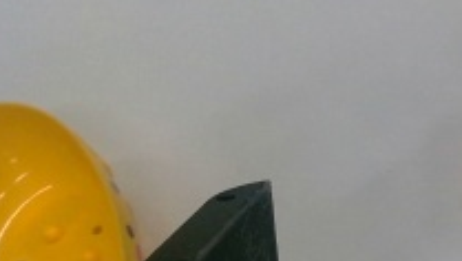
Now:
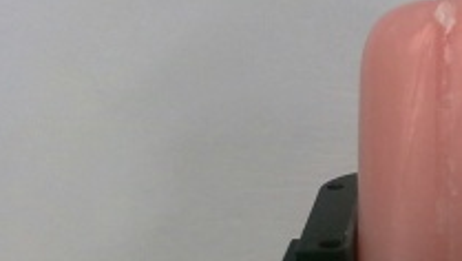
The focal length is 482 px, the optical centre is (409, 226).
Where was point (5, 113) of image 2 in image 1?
[294, 105]
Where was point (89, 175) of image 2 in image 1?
[336, 138]
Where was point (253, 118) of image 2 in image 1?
[424, 119]
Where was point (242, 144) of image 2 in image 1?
[418, 131]
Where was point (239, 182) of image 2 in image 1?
[416, 149]
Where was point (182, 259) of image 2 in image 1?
[383, 184]
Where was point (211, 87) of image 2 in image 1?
[402, 102]
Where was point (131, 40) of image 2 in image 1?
[362, 77]
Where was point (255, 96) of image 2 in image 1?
[426, 109]
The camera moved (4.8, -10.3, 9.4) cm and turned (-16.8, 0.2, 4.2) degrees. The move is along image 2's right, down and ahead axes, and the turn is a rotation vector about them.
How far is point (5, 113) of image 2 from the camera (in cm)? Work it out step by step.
In image 1: (294, 105)
Lens distortion: too large to triangulate
Depth by eye: about 14.2 cm
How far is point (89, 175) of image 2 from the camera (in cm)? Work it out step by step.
In image 1: (336, 138)
Lens distortion: small
With the camera's turn undone = (336, 138) rotated by (16.8, -0.2, -4.2) degrees = (314, -15)
Shift in x = 314 - 89 = 225 px
Pixels from centre = 314 - 409 = -95 px
Depth = (focal length * move right - pixels from centre * move ahead) / shift = (482 * 4.8 - (-95) * 9.4) / 225 = (2313.6 - (-893)) / 225 = 3206.6 / 225 = 14.3 cm
